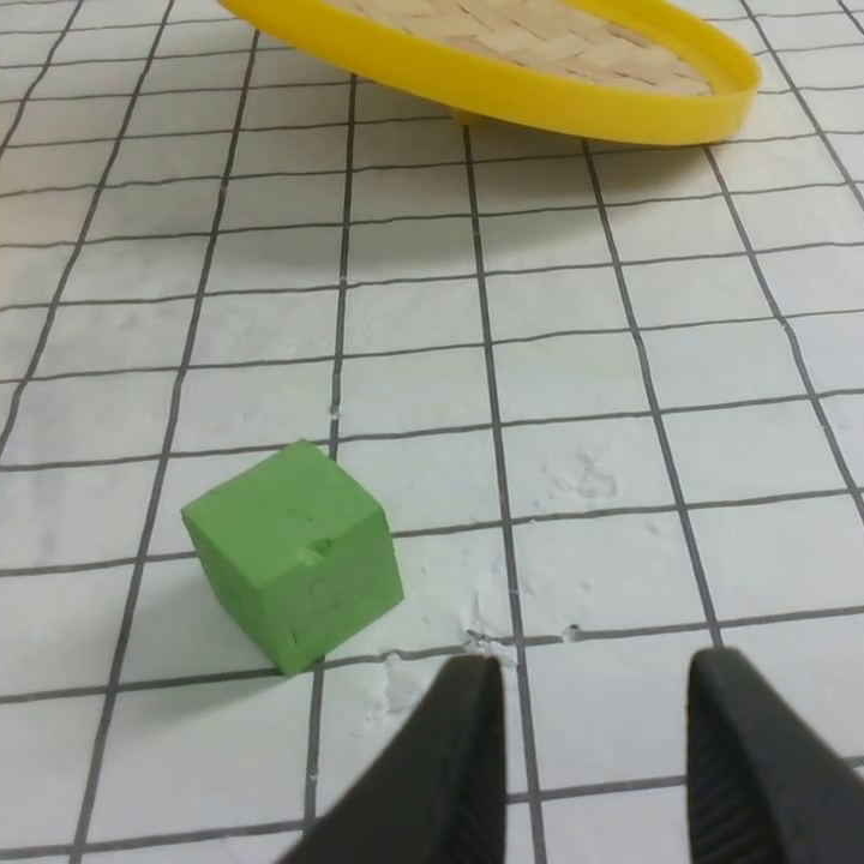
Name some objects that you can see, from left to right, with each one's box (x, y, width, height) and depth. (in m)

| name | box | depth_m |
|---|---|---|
| green cube | [182, 442, 221, 235] | 0.240 |
| yellow oval tray | [221, 0, 539, 145] | 0.472 |

